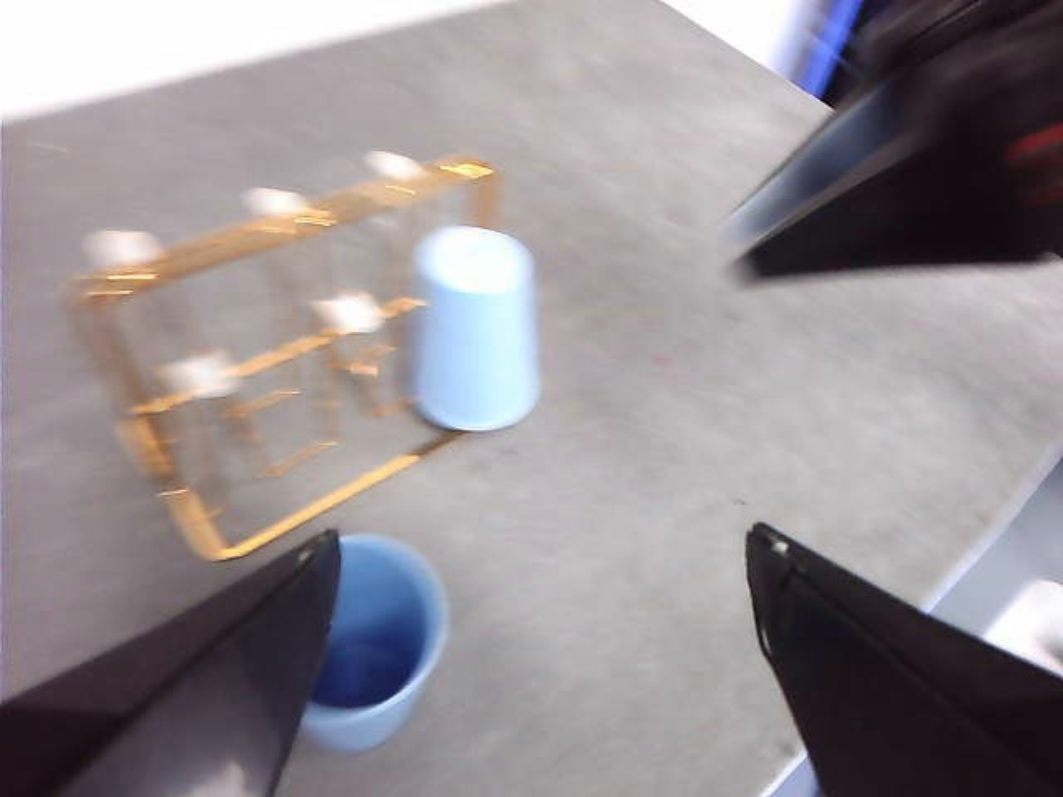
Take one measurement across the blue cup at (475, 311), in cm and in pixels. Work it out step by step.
Real span ≈ 13.0 cm
Endpoints: (475, 228), (475, 429)
Span in the image = 429 − 228 = 201 px
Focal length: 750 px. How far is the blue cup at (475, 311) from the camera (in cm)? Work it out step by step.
Depth = focal length × real span ÷ span in the image = 750 × 13.0 ÷ 201 = 48.5 cm
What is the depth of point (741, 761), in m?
0.425
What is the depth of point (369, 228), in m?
0.661
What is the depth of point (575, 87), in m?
0.862
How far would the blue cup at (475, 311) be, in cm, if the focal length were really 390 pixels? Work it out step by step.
Depth = focal length × real span ÷ span in the image = 390 × 13.0 ÷ 201 = 25.2 cm
